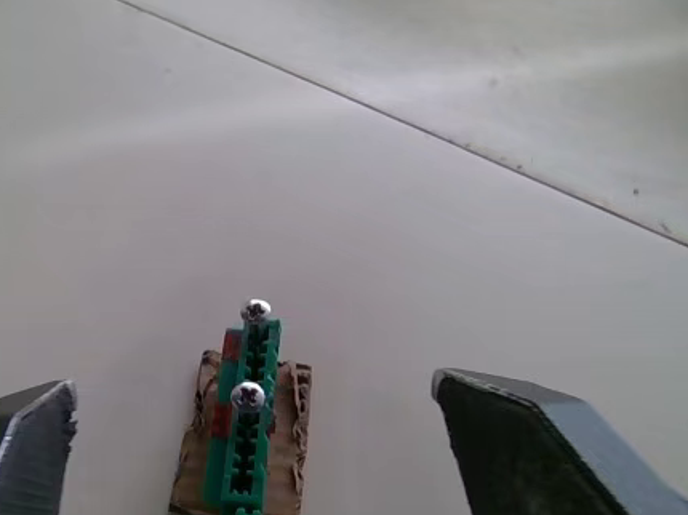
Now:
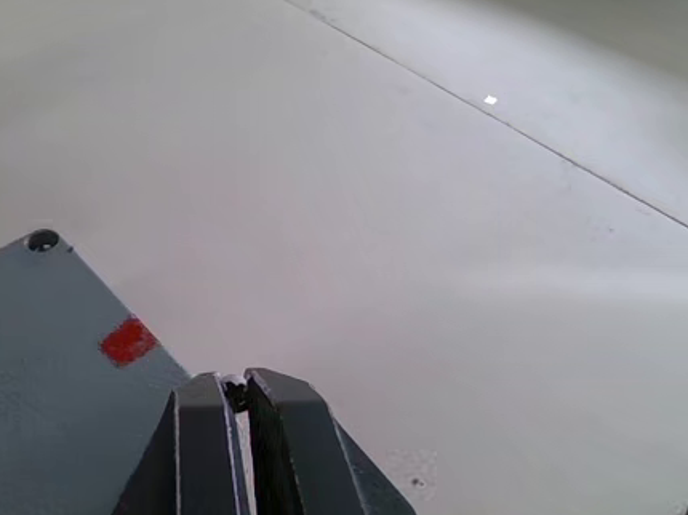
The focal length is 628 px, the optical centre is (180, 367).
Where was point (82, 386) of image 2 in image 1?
out of view
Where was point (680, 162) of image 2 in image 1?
out of view
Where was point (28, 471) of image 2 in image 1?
out of view
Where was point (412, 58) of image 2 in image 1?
out of view
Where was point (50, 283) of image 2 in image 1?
out of view
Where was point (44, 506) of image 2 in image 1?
out of view
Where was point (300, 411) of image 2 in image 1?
on the gripper
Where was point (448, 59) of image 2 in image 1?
out of view
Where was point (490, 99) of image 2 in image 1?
out of view
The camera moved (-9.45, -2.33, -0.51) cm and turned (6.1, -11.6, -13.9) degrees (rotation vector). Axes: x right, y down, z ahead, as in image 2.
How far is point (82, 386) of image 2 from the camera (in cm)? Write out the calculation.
Same point in image 1: out of view, so can't triangulate
Estimated depth ≈ 12.3 cm
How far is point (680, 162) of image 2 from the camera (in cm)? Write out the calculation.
Same point in image 1: out of view, so can't triangulate
Estimated depth ≈ 23.7 cm
